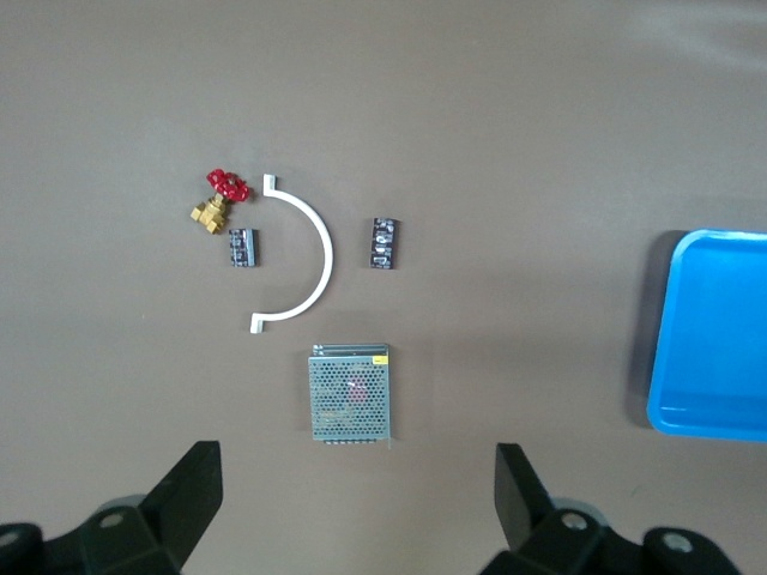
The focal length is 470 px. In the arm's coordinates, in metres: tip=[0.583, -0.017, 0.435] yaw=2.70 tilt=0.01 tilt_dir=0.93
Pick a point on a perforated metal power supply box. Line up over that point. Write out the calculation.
Perforated metal power supply box: pixel (348, 371)
Going straight down, the gripper lands at: (380, 306)
Error right in the image ~ -0.041 m
Error up in the image ~ -0.076 m
Image right, in the arm's axes = (cos(yaw), sin(yaw)) = (cos(2.70), sin(2.70)) = (-0.904, 0.427)
Image up, in the arm's axes = (-sin(yaw), cos(yaw)) = (-0.427, -0.904)
Move = error right * image right + error up * image up = -0.041 * (-0.904, 0.427) + (-0.076) * (-0.427, -0.904) = (0.070, 0.051) m
Goal = tip + move = (0.583, -0.017) + (0.070, 0.051) = (0.653, 0.034) m
Distance to move = sqrt(0.070**2 + 0.051**2) = 0.087 m
Lined up before moving (within 0.02 m)? 0.087 >= 0.02, so no
